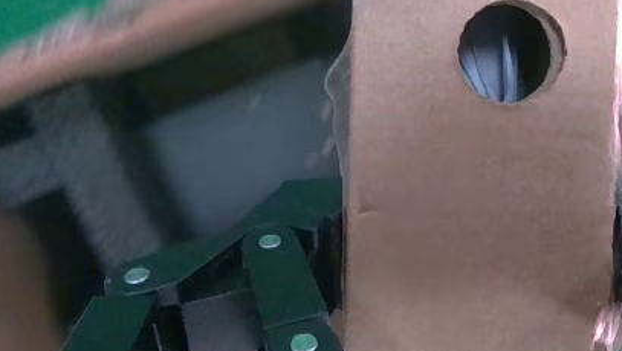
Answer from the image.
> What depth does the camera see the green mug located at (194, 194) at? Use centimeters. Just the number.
Green mug not visible.
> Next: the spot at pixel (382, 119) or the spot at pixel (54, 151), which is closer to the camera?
spot at pixel (382, 119)
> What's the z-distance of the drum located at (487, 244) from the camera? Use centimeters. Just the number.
Not in the image.
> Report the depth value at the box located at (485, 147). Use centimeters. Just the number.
11.7
